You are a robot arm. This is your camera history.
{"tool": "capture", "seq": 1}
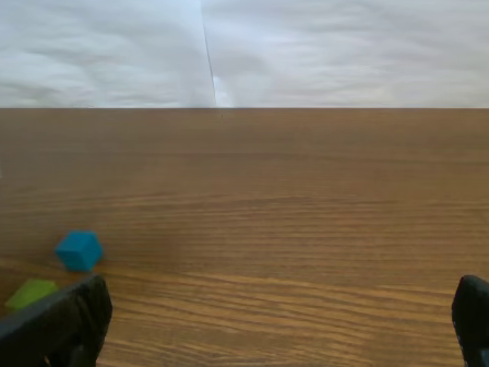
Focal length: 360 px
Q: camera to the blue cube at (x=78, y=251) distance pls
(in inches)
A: About 13.7in
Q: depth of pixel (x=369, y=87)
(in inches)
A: About 22.8in
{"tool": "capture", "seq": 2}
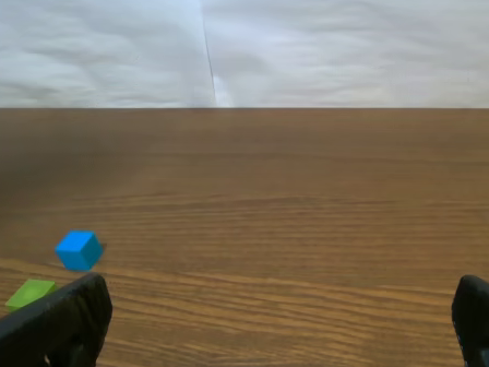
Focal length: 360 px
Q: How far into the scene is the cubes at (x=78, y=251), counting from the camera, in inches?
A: About 13.7in
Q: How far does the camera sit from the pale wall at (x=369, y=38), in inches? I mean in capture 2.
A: About 21.1in
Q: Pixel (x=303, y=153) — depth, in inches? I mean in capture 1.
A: About 19.6in
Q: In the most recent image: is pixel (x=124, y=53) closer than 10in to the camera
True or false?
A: False
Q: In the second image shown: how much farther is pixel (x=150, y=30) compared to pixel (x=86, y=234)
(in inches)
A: About 9.9in
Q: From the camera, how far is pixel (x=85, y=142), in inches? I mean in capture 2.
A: About 23.9in
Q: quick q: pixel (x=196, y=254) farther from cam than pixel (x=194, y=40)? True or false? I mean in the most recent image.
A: False
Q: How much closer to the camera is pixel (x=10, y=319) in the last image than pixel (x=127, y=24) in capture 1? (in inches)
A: 21.2in
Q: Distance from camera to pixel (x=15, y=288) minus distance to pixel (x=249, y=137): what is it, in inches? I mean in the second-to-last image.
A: About -7.9in
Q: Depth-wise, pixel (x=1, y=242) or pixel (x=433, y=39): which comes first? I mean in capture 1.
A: Pixel (x=1, y=242)
